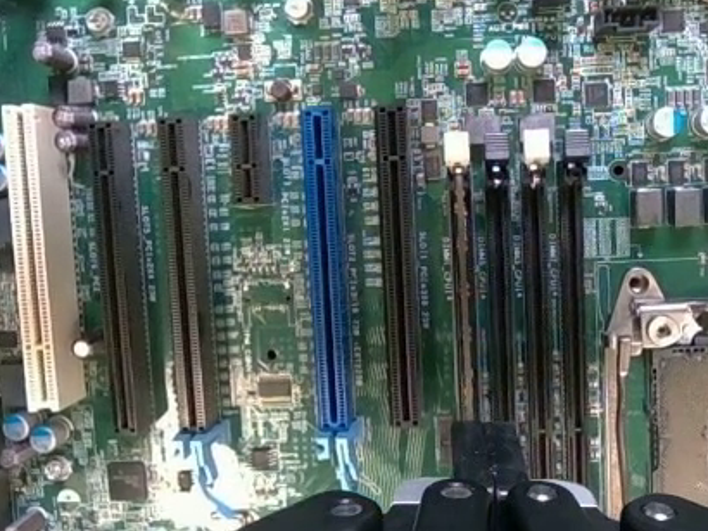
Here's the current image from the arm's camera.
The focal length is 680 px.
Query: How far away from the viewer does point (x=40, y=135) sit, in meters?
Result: 0.199 m
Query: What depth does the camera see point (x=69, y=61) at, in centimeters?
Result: 20.6 cm
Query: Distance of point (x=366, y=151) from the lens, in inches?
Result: 7.8 in
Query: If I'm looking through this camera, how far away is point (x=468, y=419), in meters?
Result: 0.197 m
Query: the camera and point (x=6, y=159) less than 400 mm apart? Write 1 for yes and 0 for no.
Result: 1
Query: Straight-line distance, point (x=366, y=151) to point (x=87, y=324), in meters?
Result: 0.099 m
